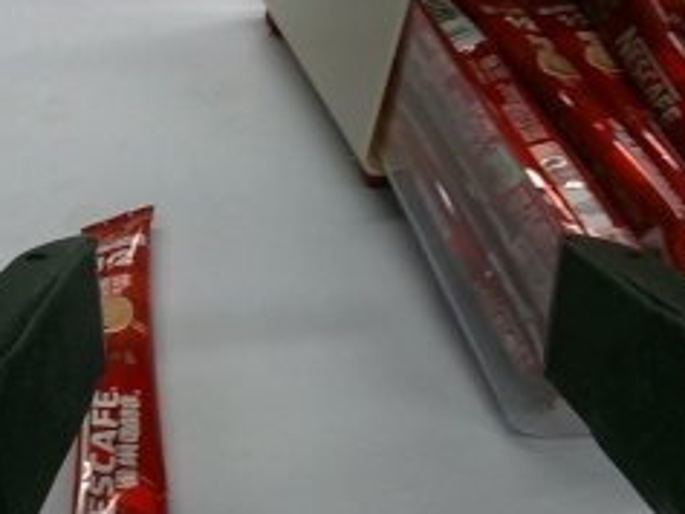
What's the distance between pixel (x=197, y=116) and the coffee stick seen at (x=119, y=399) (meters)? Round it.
0.15 meters
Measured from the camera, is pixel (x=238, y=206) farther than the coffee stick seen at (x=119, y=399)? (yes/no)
yes
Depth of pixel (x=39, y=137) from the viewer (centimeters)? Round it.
24 centimeters
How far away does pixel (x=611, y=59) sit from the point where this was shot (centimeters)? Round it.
22 centimeters
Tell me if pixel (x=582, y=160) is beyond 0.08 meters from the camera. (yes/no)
yes
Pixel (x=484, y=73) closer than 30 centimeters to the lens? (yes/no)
yes
